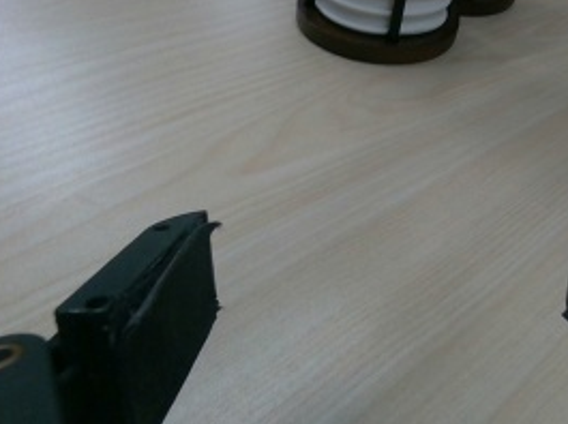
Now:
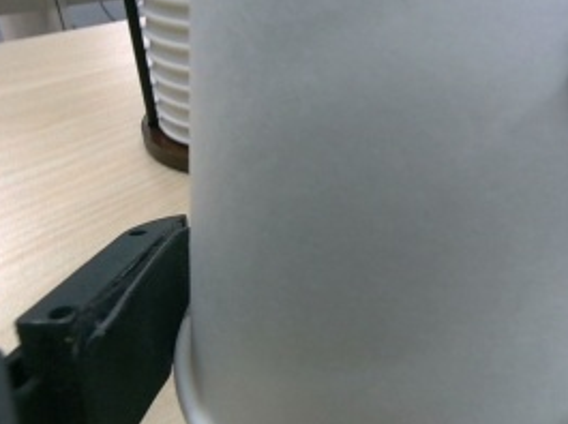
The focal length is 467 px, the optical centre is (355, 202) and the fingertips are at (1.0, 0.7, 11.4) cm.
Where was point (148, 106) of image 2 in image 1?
out of view
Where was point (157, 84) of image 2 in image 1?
out of view
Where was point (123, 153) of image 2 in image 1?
[274, 30]
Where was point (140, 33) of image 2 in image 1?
out of view
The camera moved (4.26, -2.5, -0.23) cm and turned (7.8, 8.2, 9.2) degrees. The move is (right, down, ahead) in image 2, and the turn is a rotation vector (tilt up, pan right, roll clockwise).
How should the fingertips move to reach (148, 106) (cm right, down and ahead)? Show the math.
Same point in image 1: out of view, so can't triangulate
Depth by eye ≈ 29.1 cm
Right of the camera = (x - centre x) × depth / focal length = (148 - 355) × 29.1 / 467 = -12.9 cm
Down from the camera = (y - centre y) × depth / focal length = (106 - 202) × 29.1 / 467 = -6.0 cm
From the fingertips = (right, down, depth) - fingertips = (-12.9, -6.0, 29.1) - (1.0, 0.7, 11.4) = (-13.9, -6.7, 17.7) cm
Would the fingertips close on that exact spot? no
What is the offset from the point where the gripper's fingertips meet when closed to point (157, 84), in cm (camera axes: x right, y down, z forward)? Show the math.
Same point in image 1: out of view, so can't triangulate
Depth by eye ≈ 27.6 cm
Right of the camera = (x - centre x) × depth / focal length = (157 - 355) × 27.6 / 467 = -11.7 cm
Down from the camera = (y - centre y) × depth / focal length = (84 - 202) × 27.6 / 467 = -7.0 cm
From the fingertips = (right, down, depth) - fingertips = (-11.7, -7.0, 27.6) - (1.0, 0.7, 11.4) = (-12.7, -7.7, 16.2) cm
Would the fingertips close on that exact spot? no
